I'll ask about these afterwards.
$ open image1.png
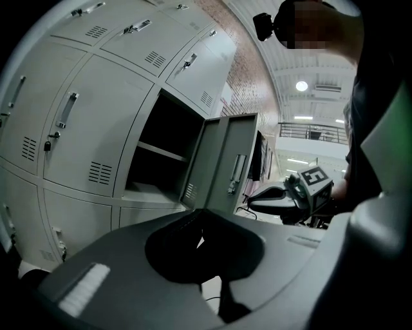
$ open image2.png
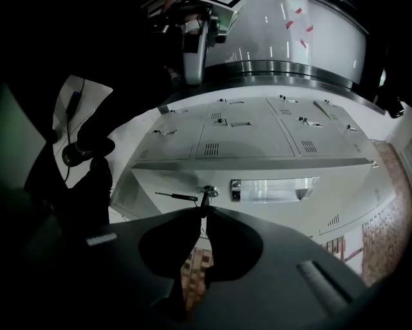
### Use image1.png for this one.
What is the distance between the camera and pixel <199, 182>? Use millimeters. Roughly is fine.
411 mm.

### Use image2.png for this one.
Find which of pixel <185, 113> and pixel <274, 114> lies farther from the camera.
Pixel <185, 113>.

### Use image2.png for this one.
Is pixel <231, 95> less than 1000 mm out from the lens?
Yes.

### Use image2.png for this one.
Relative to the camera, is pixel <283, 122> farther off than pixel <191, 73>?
Yes.

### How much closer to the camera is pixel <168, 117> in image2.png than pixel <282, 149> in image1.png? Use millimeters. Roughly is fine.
3020 mm.

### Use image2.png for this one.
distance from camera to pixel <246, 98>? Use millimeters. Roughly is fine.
632 mm.

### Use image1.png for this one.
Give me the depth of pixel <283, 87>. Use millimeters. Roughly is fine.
2655 mm.

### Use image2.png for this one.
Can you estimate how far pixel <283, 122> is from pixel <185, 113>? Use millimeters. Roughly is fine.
668 mm.

